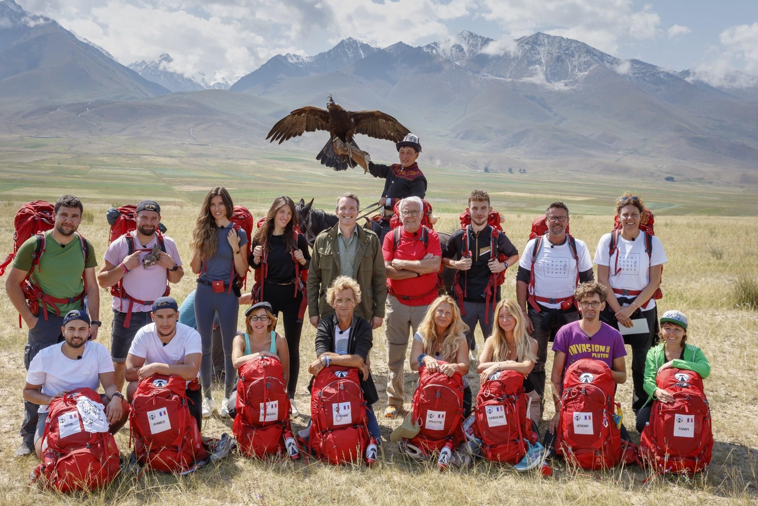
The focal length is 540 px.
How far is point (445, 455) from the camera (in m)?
4.48
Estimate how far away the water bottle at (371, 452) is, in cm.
450.4
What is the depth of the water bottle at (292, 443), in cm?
453.5
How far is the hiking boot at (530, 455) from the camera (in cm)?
444.9
